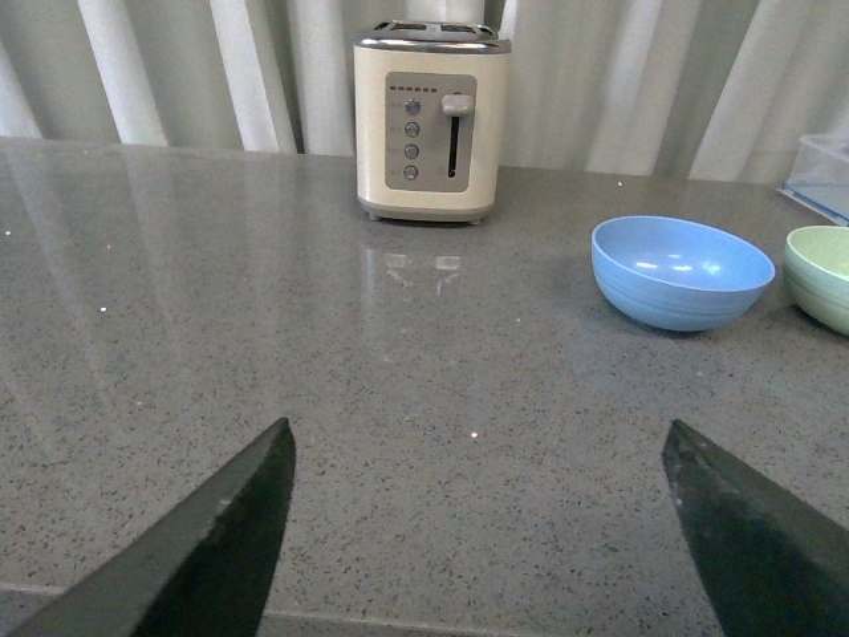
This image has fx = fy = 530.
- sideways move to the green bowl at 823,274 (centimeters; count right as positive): +29.5
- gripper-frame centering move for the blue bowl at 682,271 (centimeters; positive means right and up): +22.5, -12.5
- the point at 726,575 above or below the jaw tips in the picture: below
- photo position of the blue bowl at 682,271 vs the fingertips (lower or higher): higher
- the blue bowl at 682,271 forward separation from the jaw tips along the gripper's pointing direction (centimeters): 35.9
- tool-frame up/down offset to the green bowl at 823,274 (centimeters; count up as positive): -9.5
